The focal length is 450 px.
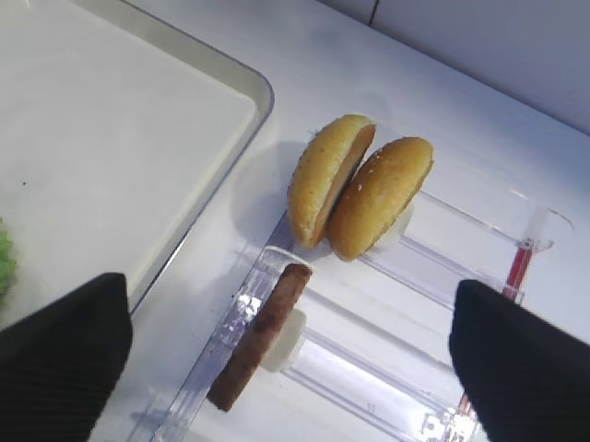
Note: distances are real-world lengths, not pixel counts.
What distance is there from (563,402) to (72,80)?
15.15 inches

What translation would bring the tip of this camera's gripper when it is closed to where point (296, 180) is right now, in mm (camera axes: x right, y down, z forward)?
(0, -41, 140)

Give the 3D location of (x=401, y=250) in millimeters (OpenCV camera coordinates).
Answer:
(79, 33, 341)

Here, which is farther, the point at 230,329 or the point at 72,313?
the point at 230,329

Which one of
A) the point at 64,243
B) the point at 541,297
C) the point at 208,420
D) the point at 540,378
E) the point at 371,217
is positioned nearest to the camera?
the point at 540,378

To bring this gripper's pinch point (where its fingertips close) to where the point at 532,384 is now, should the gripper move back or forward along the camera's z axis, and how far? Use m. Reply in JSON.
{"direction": "back", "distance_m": 0.037}

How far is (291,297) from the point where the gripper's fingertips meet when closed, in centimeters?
10.9

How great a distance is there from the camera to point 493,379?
0.330ft

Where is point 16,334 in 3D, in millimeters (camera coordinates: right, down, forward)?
(-52, 24, 84)

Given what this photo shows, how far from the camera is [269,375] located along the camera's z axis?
0.30 meters

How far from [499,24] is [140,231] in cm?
31.0

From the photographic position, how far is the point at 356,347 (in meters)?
0.31

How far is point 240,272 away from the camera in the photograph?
32.4 cm

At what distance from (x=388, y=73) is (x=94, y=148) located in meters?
0.25

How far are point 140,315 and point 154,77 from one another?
7.45 inches

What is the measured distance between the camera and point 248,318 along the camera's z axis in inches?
12.34

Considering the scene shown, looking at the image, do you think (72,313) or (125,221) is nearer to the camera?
(72,313)

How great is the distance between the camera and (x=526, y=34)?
1.122 feet

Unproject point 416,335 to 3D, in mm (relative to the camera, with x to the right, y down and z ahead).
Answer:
(84, 91, 320)

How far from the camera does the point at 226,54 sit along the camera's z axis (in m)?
0.35

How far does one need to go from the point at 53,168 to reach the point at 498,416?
0.33m

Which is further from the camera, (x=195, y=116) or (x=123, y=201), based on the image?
(x=195, y=116)

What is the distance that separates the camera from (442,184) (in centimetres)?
36.2

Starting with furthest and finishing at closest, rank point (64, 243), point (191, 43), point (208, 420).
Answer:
1. point (191, 43)
2. point (64, 243)
3. point (208, 420)

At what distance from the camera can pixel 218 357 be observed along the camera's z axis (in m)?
0.30

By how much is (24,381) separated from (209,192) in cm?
26.7

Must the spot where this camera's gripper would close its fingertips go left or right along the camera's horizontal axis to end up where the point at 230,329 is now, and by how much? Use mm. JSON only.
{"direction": "left", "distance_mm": 45}
